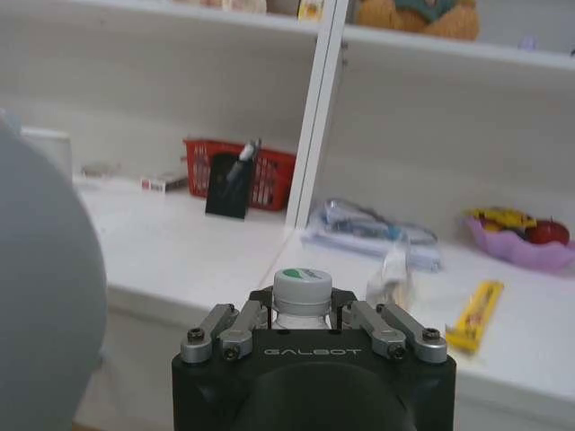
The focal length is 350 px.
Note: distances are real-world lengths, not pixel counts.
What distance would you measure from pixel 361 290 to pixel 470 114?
55.9 cm

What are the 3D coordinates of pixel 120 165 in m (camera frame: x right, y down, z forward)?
(-0.430, -0.140, 0.926)

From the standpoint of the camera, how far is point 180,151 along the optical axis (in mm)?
895

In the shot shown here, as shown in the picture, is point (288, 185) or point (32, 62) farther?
point (32, 62)

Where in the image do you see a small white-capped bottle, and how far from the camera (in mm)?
(303, 287), 183 mm

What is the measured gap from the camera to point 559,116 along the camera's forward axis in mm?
730

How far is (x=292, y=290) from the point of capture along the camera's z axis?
0.603 feet

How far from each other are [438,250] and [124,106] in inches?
32.05

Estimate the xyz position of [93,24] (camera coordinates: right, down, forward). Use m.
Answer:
(-0.430, -0.441, 0.790)

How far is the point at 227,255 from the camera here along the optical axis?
0.455 meters

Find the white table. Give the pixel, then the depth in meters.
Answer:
[181, 256], 0.427 meters

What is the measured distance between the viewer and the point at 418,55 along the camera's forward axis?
585 mm

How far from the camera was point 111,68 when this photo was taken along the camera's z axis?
88.0 cm

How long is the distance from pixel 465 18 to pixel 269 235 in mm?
468

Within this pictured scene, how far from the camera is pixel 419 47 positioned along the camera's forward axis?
541 millimetres

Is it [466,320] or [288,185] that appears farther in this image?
[288,185]

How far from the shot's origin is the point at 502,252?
650mm

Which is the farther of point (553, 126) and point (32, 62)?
point (32, 62)

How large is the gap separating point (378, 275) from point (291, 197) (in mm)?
241
